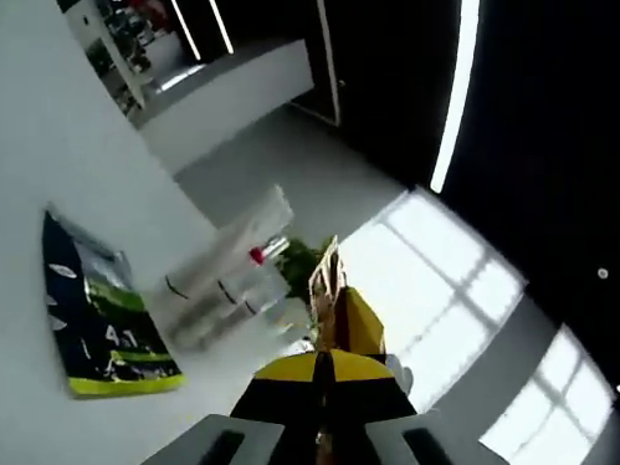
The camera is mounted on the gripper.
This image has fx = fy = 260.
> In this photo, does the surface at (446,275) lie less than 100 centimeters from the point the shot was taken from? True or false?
False.
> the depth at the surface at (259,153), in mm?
3139
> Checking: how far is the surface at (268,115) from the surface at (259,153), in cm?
81.3
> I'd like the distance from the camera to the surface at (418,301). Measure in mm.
2171
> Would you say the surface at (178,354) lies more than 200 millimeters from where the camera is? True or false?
True.
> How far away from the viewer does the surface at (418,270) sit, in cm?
230.5
